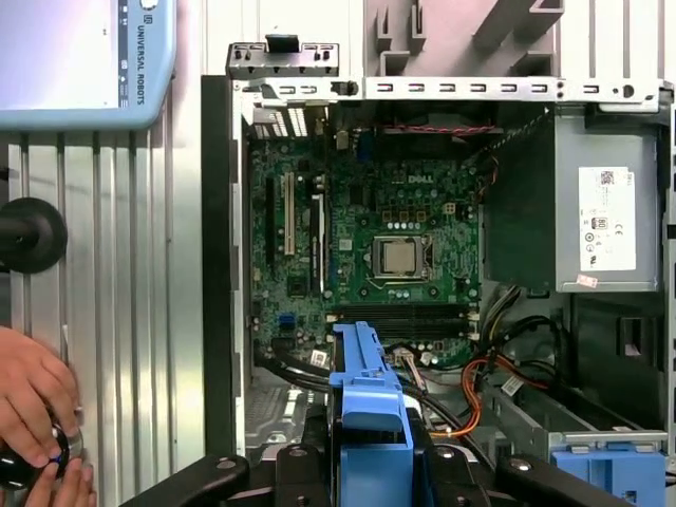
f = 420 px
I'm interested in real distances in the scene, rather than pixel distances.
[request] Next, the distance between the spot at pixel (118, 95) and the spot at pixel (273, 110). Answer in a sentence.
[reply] It's about 19.4 centimeters.
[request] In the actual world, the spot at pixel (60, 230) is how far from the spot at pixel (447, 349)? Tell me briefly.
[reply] Around 44.0 centimeters.
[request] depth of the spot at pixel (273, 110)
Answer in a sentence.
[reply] It's roughly 33.9 centimeters from the lens.
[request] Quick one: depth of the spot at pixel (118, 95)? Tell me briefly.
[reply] Roughly 42.1 centimeters from the viewpoint.
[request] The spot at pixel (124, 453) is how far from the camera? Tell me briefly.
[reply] Roughly 46.2 centimeters from the viewpoint.
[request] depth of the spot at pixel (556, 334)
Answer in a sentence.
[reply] The depth is 45.7 centimeters.
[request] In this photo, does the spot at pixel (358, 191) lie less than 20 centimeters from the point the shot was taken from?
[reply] no
